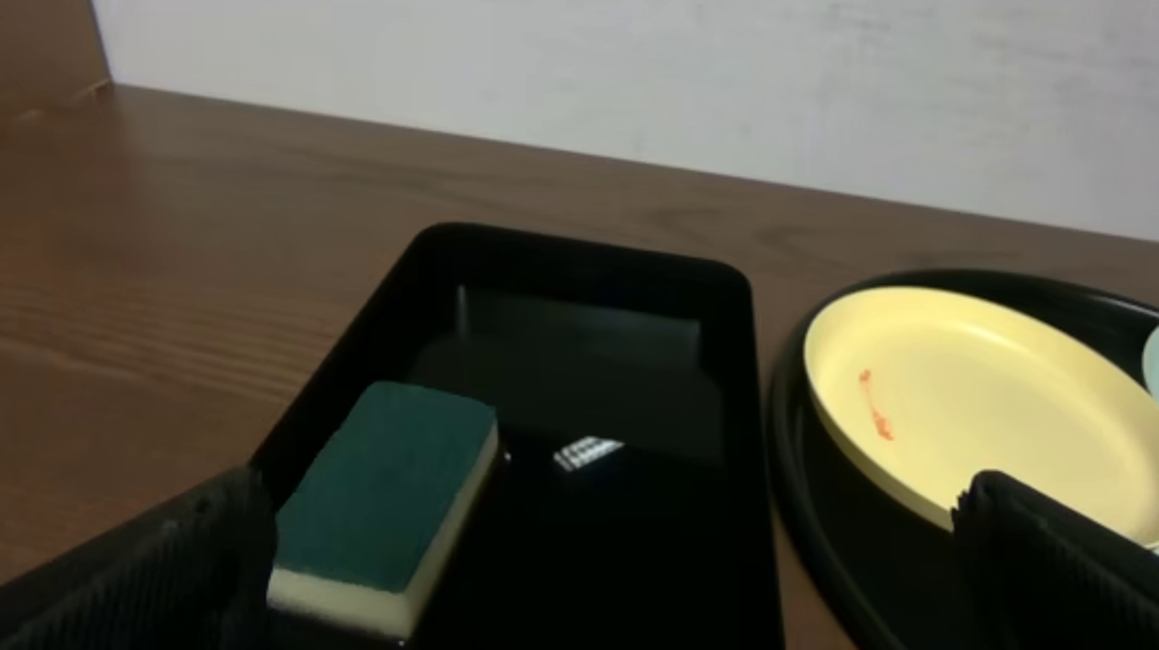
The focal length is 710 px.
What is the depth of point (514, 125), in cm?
62.2
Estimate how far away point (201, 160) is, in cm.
54.6
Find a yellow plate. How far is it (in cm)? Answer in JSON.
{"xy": [957, 389], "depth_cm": 38.6}
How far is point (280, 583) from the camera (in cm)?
23.6
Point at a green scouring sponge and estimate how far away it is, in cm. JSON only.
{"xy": [372, 518], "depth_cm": 25.1}
